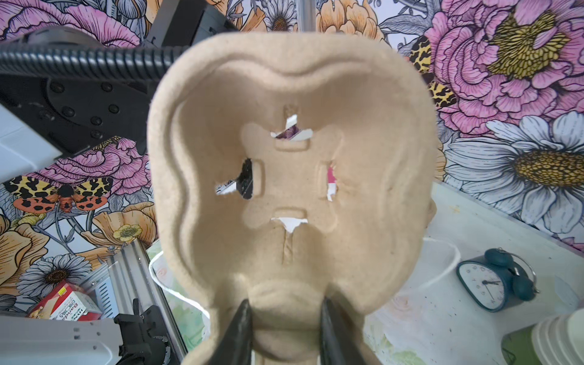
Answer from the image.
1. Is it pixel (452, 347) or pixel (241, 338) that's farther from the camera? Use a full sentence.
Of pixel (452, 347) and pixel (241, 338), the one farther from the camera is pixel (452, 347).
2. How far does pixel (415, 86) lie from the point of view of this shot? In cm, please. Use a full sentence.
Looking through the camera, pixel (415, 86) is about 6.5 cm away.
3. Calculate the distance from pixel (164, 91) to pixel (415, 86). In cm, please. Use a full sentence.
The vector from pixel (164, 91) to pixel (415, 86) has a length of 8.2 cm.
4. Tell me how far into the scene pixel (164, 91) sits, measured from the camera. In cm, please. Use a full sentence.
In camera coordinates, pixel (164, 91) has a depth of 6.7 cm.
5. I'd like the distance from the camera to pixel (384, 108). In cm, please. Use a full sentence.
Relative to the camera, pixel (384, 108) sits at a depth of 7.3 cm.
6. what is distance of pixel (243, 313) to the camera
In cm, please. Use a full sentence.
The distance between the lens and pixel (243, 313) is 8.1 cm.
